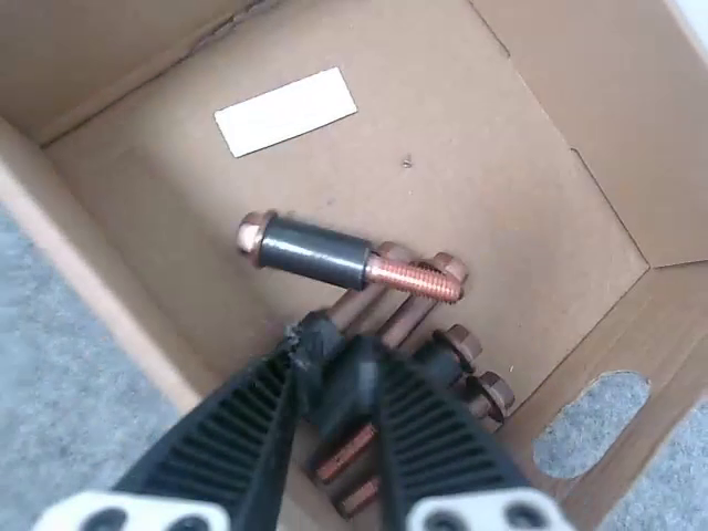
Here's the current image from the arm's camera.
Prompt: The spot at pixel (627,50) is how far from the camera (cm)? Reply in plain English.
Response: The camera is 18.2 cm from the spot at pixel (627,50).

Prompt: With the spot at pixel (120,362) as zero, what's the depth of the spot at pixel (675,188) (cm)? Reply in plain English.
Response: by 3.9 cm

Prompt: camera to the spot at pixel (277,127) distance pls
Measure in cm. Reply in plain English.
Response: That's 18.2 cm.

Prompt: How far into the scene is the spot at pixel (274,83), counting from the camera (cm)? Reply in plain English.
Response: Around 18.3 cm.

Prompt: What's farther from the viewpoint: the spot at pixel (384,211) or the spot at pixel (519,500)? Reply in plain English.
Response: The spot at pixel (384,211) is deeper.

